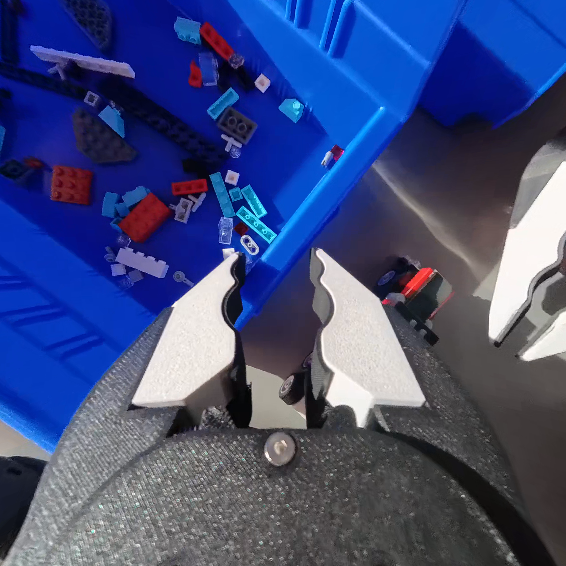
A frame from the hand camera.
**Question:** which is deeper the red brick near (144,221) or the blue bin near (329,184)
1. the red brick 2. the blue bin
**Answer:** 1

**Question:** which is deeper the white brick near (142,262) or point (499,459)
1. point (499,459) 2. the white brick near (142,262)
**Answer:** 2

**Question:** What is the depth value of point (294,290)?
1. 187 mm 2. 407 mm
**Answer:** 1

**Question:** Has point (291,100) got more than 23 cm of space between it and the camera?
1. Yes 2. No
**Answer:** 2

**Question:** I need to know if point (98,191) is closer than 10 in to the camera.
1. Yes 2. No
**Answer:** 1

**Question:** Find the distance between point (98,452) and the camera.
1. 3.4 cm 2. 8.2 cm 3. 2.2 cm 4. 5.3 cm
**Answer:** 4

